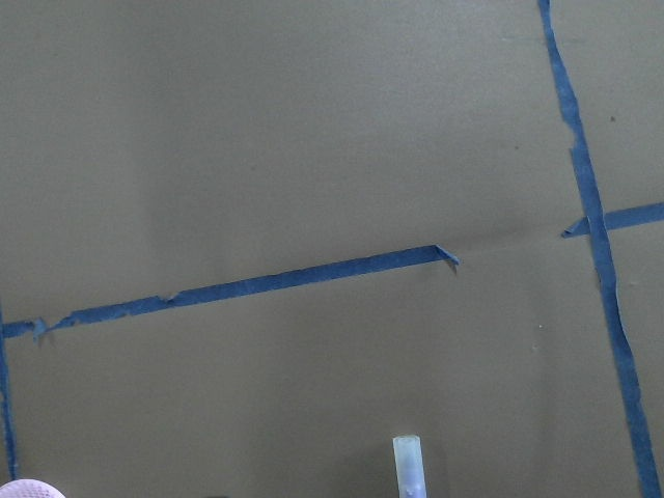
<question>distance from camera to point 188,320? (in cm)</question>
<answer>31.3 cm</answer>
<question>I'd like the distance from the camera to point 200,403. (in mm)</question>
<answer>309 mm</answer>
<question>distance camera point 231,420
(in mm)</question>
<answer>305 mm</answer>
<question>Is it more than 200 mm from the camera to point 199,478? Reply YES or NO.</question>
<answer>YES</answer>
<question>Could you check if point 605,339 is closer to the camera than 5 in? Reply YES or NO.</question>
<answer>NO</answer>
